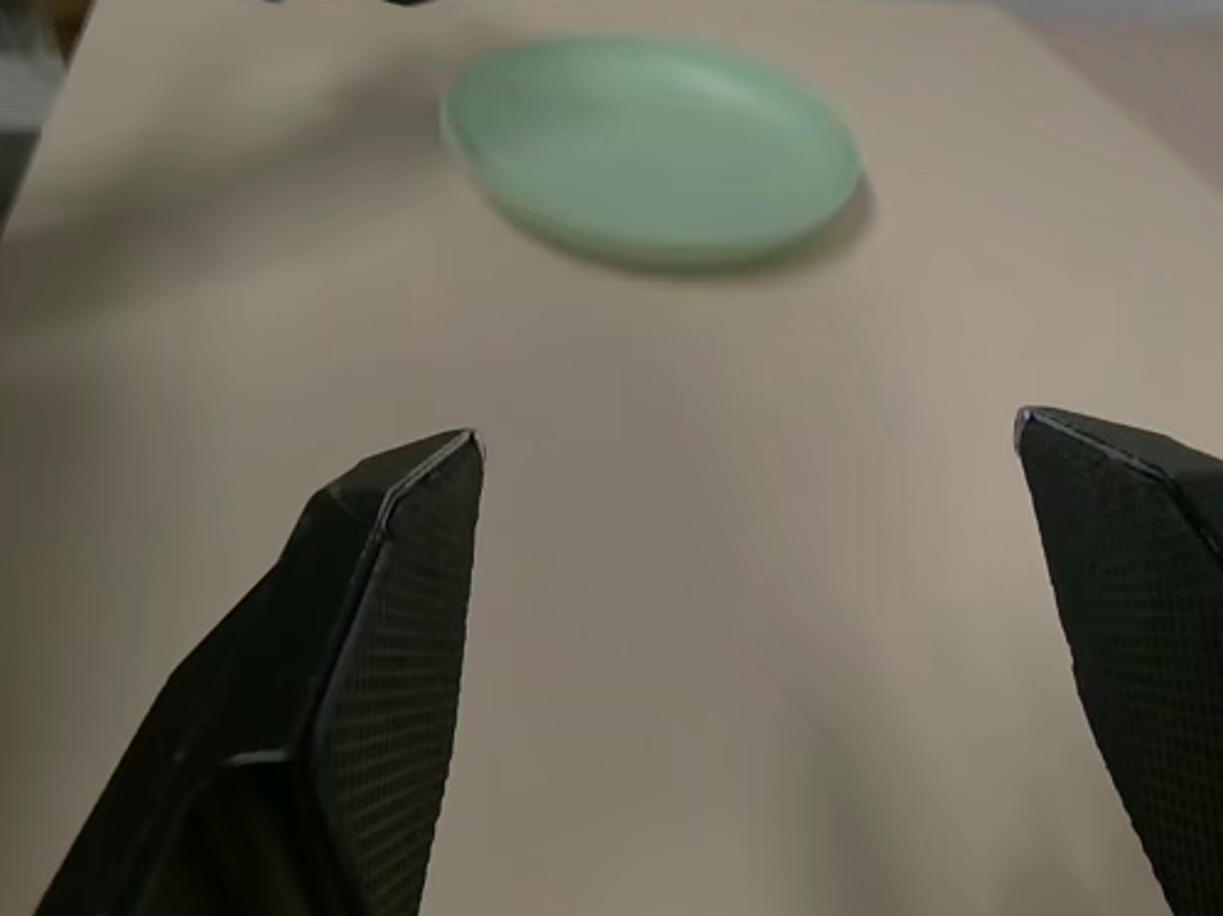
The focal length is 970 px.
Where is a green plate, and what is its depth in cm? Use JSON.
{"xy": [639, 153], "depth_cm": 46.5}
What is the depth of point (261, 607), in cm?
6.6
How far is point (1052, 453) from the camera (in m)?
0.09
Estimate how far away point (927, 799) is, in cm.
23.9
